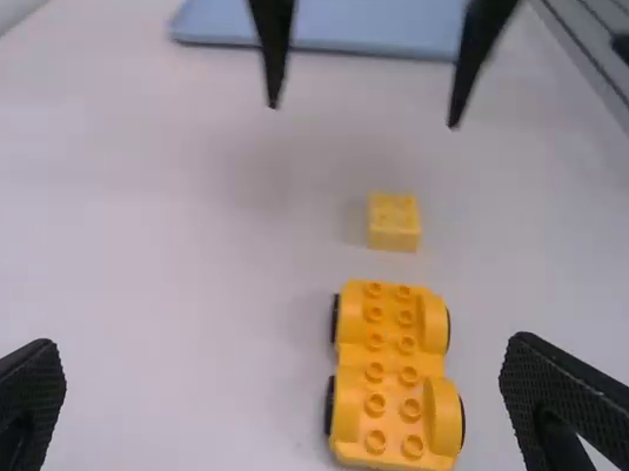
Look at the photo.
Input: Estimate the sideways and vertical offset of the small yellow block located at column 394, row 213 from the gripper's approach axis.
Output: right 2.9 in, down 2.9 in
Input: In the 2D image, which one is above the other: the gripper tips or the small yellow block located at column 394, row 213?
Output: the small yellow block located at column 394, row 213
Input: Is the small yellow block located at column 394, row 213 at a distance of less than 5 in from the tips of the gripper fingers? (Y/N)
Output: N
